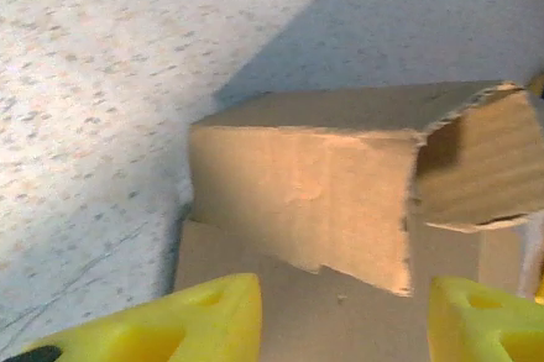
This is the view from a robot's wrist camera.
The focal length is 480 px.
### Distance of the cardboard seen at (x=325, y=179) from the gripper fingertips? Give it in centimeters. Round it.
8 cm.

